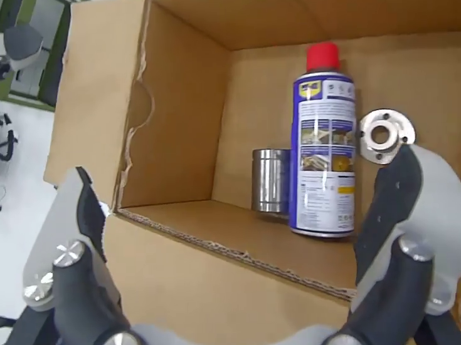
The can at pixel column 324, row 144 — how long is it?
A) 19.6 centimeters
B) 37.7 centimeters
A
